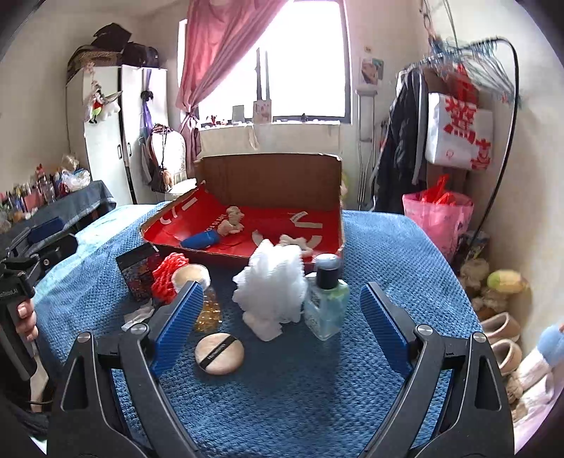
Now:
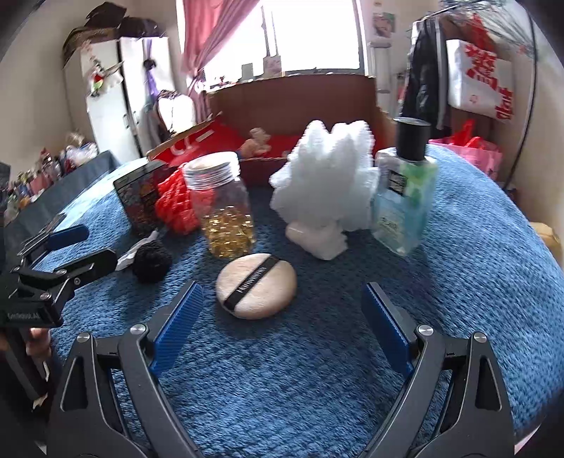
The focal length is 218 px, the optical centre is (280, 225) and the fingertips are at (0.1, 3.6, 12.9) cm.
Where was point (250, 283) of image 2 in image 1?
[215, 353]
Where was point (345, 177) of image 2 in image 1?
[282, 289]
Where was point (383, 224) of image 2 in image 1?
[310, 318]
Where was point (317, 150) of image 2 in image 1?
[263, 270]
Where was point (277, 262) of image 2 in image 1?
[233, 341]
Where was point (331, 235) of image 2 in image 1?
[271, 325]
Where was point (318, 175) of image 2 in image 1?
[263, 287]
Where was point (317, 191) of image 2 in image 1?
[261, 298]
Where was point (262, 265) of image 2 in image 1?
[224, 342]
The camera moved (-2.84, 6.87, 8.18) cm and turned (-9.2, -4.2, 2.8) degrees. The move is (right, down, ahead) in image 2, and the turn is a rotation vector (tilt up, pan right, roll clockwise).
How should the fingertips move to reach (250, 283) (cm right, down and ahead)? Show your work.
In image 1: (215, 353)
Lens distortion: too large to triangulate
Depth by eye ≈ 13.9 cm
Right of the camera = (x - centre x) × depth / focal length = (250 - 280) × 13.9 / 218 = -1.9 cm
Down from the camera = (y - centre y) × depth / focal length = (283 - 225) × 13.9 / 218 = 3.7 cm
From the fingertips = (right, down, depth) - fingertips = (-1.9, 3.7, 13.9) - (0.1, 3.6, 12.9) = (-2.0, 0.1, 1.0) cm
Would closing now pinch that exact spot? maybe
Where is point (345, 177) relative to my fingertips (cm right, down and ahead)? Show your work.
In image 1: (282, 289)
Lens distortion: too large to triangulate
Depth by eye ≈ 14.8 cm
Right of the camera ≈ 4.7 cm
Down from the camera ≈ -3.4 cm
From the fingertips = (right, down, depth) - fingertips = (4.7, -3.4, 14.8) - (0.1, 3.6, 12.9) = (4.6, -7.0, 1.9) cm
Would closing now pinch that exact spot? no
